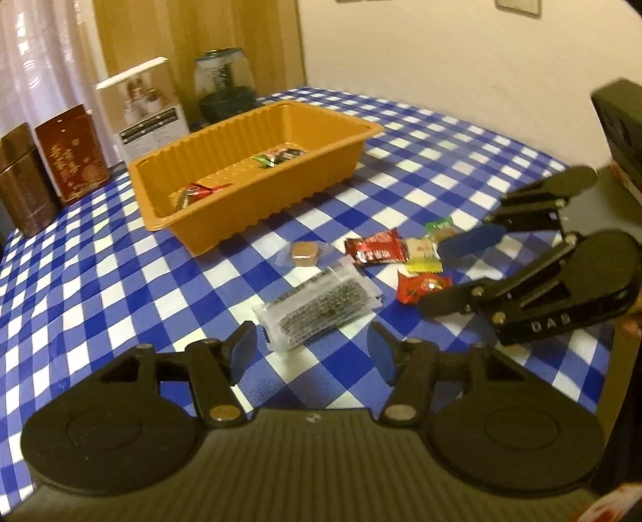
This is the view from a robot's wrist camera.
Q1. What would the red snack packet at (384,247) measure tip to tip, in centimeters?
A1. 4.7 centimeters

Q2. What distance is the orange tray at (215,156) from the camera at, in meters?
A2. 0.412 meters

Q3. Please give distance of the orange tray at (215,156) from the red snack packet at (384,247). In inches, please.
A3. 11.6 inches

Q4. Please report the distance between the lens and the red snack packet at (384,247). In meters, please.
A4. 0.255 meters

